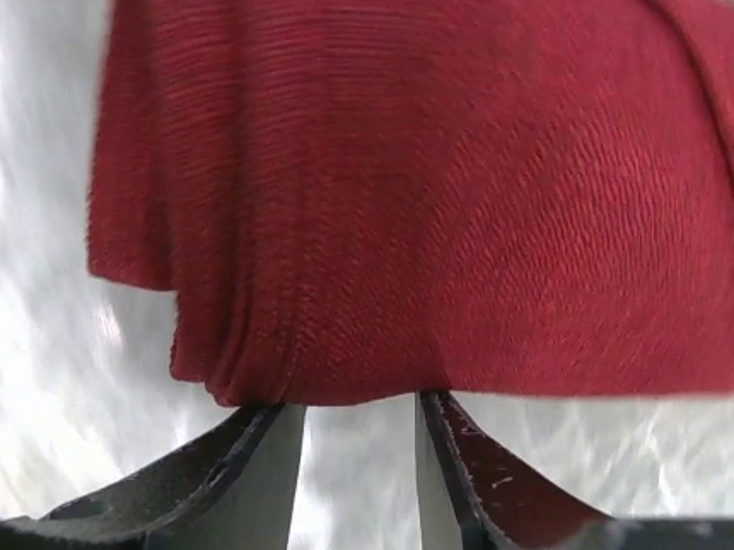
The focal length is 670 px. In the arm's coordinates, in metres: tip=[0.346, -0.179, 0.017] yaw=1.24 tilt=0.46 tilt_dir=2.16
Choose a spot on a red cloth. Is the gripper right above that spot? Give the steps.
Red cloth: at (417, 149)
Where the gripper would land: (357, 387)
Gap right in the image ≈ 0.011 m
Gap up in the image ≈ 0.055 m
Image right, in the arm's axes = (cos(yaw), sin(yaw)) = (cos(1.24), sin(1.24)) = (0.325, 0.946)
Image up, in the arm's axes = (-sin(yaw), cos(yaw)) = (-0.946, 0.325)
Move = gap right × image right + gap up × image up = 0.011 × (0.325, 0.946) + 0.055 × (-0.946, 0.325) = (-0.048, 0.028) m
New position = tip + move = (0.346, -0.179) + (-0.048, 0.028) = (0.298, -0.151) m
Length of the move = √((-0.048)² + 0.028²) = 0.056 m
Lined up (within 0.02 m)? 0.056 ≥ 0.02, so no
